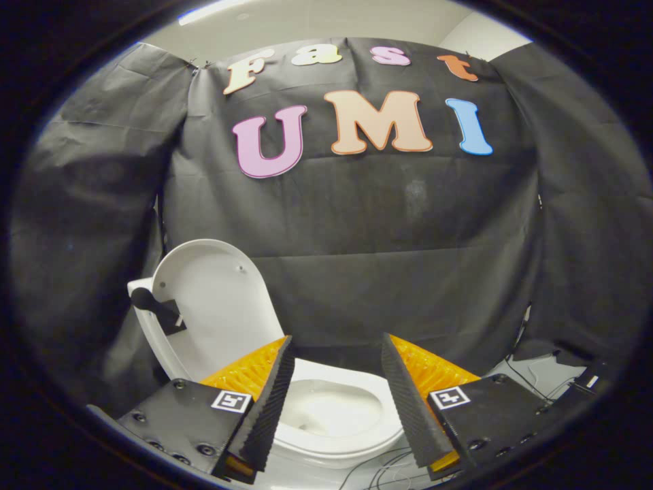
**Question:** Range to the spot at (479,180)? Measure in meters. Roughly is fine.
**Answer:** 0.64m

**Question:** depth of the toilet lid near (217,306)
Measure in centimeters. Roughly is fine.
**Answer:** 47cm

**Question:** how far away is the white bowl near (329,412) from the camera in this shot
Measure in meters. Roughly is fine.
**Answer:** 0.37m

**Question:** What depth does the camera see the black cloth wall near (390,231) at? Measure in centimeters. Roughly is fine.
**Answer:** 72cm

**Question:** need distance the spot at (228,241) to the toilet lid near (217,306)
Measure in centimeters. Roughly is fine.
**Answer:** 37cm

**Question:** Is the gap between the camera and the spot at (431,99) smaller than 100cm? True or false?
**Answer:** True

